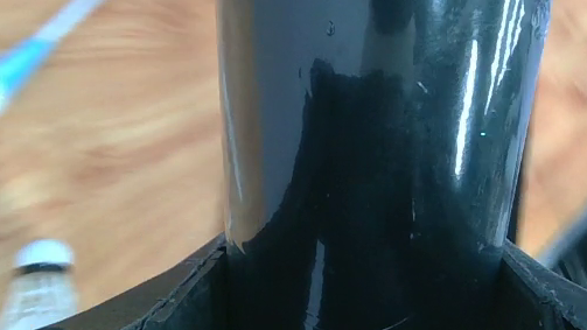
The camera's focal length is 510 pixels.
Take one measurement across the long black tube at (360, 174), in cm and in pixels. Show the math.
Actual size ≈ 5.8 cm
Edge pixels: (228, 174), (517, 174)
Size in pixels = 517 − 228 = 289 px
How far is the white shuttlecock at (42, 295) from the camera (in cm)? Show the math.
Actual size ≈ 3.8 cm
Edge pixels: (11, 286), (77, 306)
Size in pixels = √((77 − 11)² + (306 − 286)²) = 69 px
Depth = focal length × actual size / size in pixels = 510 × 3.8 / 69 = 28.1 cm
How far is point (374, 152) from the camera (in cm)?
8.5
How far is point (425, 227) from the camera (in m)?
0.091
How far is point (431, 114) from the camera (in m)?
0.083
